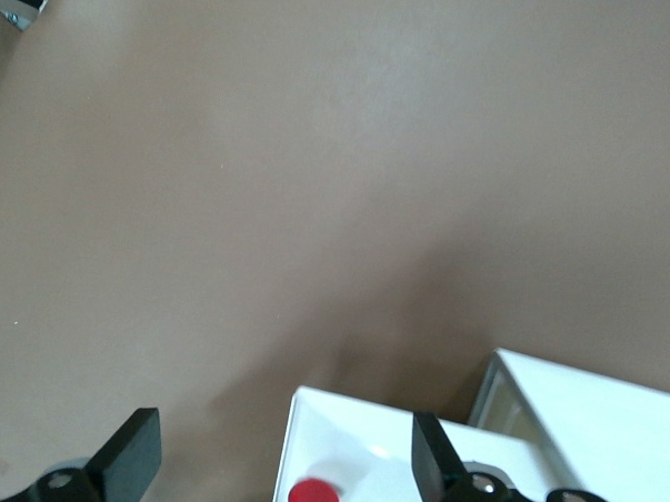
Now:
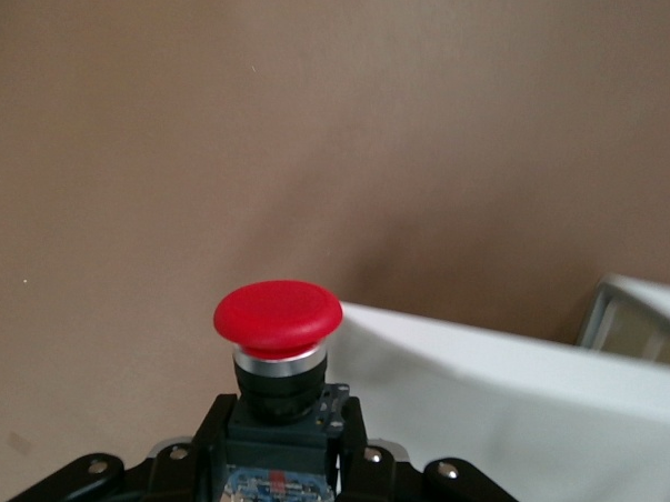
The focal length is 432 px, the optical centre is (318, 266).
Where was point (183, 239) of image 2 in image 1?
[158, 297]
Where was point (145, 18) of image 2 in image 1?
[135, 119]
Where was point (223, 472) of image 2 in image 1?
on the gripper
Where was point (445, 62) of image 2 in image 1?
[374, 176]
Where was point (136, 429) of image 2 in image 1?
hidden
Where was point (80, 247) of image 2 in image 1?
[68, 297]
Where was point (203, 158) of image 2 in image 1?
[178, 233]
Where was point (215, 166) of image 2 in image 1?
[187, 240]
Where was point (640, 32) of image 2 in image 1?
[518, 169]
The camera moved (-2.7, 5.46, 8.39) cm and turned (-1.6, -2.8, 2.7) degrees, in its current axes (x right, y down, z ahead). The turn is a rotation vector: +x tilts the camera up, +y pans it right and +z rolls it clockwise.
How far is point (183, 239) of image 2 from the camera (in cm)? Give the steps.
Same point in image 1: (158, 297)
Lens distortion: small
Corrected for the turn = (158, 297) rotated by (1.6, 2.8, -2.7) degrees = (183, 291)
Parallax in y = 291 - 239 = 52 px
Pixels from centre = 291 - 266 = 25 px
Depth = (focal length * move down - pixels from centre * move ahead) / parallax = (432 * 5.46 - 25 * 8.39) / 52 = (2358.72 - 209.75) / 52 = 2148.97 / 52 = 41.3 cm
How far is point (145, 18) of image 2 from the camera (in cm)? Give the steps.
Same point in image 1: (135, 119)
Lens distortion: small
Corrected for the turn = (135, 119) rotated by (1.6, 2.8, -2.7) degrees = (151, 117)
Parallax in y = 117 - 18 = 99 px
Pixels from centre = 117 - 266 = -149 px
Depth = (focal length * move down - pixels from centre * move ahead) / parallax = (432 * 5.46 - (-149) * 8.39) / 99 = (2358.72 - (-1250.11)) / 99 = 3608.83 / 99 = 36.5 cm
